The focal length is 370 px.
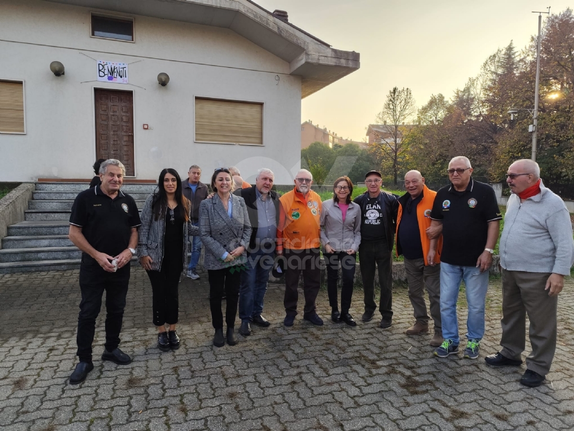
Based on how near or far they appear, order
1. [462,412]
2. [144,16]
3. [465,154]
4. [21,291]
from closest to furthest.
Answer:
1. [462,412]
2. [21,291]
3. [144,16]
4. [465,154]

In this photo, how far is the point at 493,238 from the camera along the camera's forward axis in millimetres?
3857

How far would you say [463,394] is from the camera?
10.7ft

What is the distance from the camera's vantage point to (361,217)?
498 cm

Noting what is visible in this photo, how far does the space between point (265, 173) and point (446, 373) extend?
301cm

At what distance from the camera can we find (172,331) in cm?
416

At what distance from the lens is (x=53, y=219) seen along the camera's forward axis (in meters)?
8.70

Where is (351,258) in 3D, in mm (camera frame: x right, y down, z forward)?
(866, 579, 4996)

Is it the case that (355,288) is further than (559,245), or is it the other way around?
(355,288)

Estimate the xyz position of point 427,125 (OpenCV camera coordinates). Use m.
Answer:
(14.69, -9.40, 38.97)

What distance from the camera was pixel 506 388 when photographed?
3373 mm

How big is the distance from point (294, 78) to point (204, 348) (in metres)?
10.6

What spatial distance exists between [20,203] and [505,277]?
9497 millimetres

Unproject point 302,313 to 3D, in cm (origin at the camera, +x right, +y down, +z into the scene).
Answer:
(22, 139, 529)

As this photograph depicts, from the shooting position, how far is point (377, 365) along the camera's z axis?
3771 mm

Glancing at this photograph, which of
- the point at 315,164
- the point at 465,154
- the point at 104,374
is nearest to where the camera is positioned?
the point at 104,374

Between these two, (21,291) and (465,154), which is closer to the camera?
(21,291)

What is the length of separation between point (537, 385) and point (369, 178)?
2802 millimetres

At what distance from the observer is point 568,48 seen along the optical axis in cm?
2116

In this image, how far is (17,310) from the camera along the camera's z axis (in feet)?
16.9

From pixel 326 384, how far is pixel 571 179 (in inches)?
1079

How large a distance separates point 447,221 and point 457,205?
0.21m

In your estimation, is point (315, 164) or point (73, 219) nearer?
point (73, 219)
